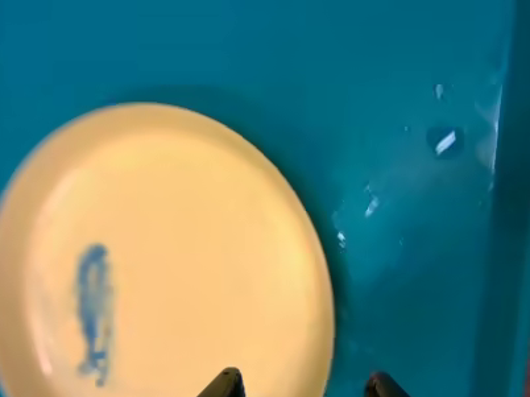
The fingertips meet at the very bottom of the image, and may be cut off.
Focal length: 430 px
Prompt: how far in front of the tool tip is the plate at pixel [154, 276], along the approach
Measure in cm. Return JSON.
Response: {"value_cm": 11.1}

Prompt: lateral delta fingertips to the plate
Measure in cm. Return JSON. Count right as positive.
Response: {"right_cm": -7.3}

